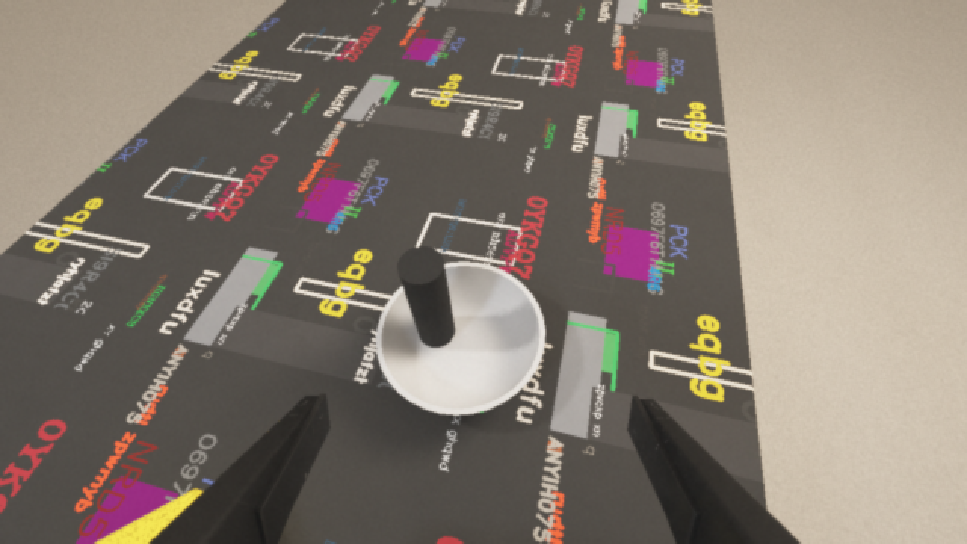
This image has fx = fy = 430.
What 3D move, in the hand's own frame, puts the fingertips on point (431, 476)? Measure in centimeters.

left by 2.7 / down by 11.3 / forward by 9.0

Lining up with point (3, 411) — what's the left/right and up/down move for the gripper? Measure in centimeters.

left by 28.7 / down by 9.8

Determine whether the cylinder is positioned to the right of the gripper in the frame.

No

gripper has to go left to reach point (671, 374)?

No

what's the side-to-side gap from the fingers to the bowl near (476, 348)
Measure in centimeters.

left by 0.3

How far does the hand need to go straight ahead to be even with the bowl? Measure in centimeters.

14.7

